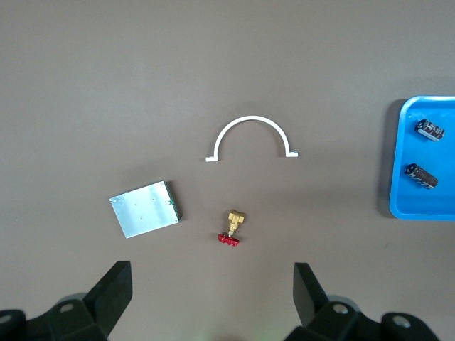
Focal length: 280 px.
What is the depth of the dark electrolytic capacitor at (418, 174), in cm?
56.0
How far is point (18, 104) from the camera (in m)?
0.612
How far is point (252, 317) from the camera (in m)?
0.684
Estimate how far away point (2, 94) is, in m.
0.609
